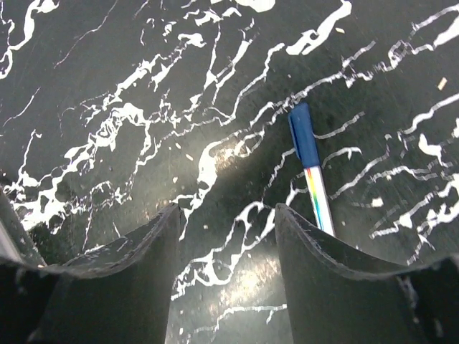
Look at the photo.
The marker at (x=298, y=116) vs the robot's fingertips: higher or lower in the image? higher
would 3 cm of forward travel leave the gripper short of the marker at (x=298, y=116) yes
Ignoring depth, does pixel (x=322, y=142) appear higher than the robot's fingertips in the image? yes
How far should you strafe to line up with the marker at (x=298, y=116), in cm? right by 4.8 cm
